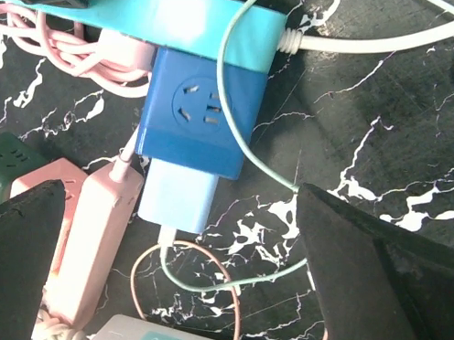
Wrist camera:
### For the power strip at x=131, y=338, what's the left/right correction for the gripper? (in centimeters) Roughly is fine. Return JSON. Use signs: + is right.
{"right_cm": -4}

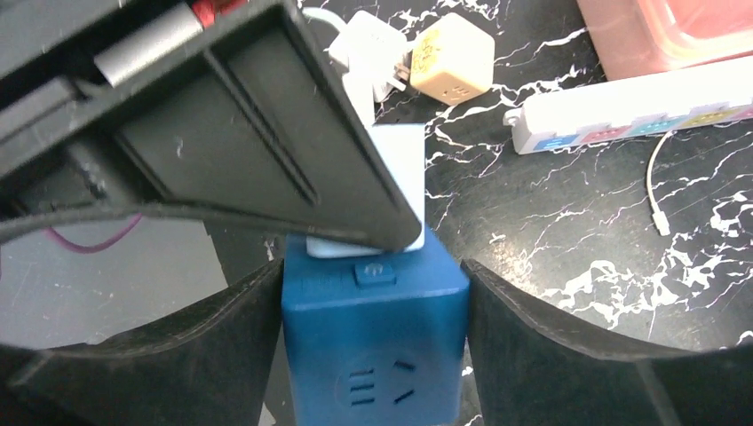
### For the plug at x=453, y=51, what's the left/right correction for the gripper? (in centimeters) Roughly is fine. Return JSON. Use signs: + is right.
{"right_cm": 7}

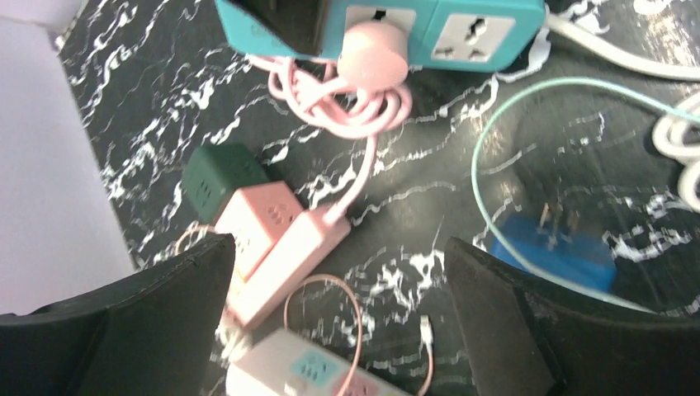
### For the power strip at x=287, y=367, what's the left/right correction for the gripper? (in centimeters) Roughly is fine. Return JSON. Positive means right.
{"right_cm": -5}

